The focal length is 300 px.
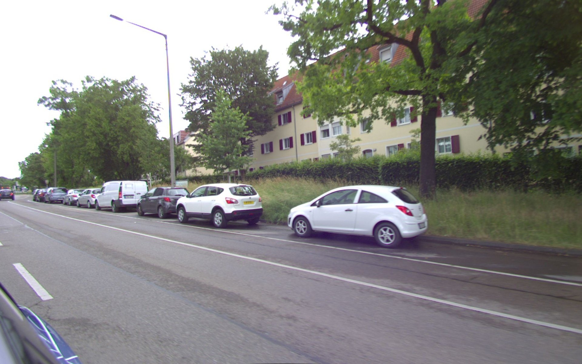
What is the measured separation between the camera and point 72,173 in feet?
184

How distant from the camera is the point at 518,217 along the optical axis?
7.98 m

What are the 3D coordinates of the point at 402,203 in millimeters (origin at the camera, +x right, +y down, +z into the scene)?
(2705, 512, 7082)

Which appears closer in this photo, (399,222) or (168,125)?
(399,222)

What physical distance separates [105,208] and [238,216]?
1327 centimetres

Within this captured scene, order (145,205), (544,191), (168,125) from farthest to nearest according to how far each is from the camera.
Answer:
(168,125) → (145,205) → (544,191)

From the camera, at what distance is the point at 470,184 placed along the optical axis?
53.7 feet

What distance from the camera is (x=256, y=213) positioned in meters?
11.1

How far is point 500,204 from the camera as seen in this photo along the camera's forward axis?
10.00 metres

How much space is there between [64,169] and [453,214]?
63.8 m

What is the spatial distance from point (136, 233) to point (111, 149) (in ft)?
83.0

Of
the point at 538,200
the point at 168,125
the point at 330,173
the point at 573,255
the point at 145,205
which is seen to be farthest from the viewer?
the point at 330,173

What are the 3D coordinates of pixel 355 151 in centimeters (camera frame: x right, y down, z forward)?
(547, -229, 2392)

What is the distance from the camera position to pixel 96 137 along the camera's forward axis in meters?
31.9

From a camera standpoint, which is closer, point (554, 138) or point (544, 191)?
point (554, 138)

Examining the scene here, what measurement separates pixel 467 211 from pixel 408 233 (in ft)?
9.89

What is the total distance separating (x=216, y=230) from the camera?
10771 millimetres

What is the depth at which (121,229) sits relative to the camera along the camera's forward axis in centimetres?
1150

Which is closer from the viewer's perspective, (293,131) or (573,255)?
(573,255)

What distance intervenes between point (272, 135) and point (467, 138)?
71.6ft

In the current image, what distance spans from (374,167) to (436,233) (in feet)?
48.6

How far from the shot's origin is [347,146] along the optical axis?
23626 mm

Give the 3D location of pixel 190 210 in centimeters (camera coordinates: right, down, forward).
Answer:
(-380, 113, 1198)
